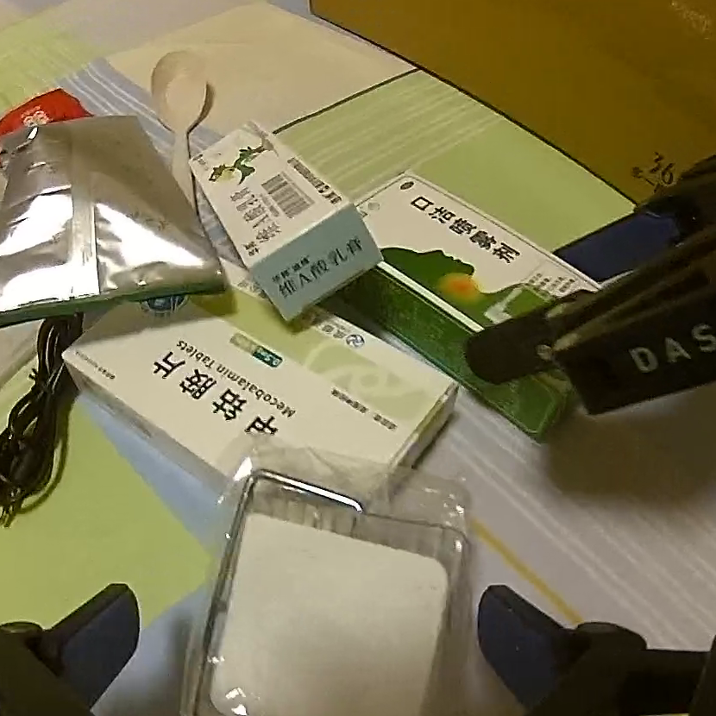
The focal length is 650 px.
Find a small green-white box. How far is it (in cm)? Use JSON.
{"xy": [300, 237], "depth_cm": 19.3}
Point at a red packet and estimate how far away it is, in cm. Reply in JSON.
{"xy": [55, 105], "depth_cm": 32.8}
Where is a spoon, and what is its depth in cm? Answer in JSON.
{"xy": [180, 74], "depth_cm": 34.2}
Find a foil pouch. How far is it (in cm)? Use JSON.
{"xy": [98, 222], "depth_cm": 21.9}
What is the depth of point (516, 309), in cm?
21.4
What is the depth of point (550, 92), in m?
0.295
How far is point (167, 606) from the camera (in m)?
0.198
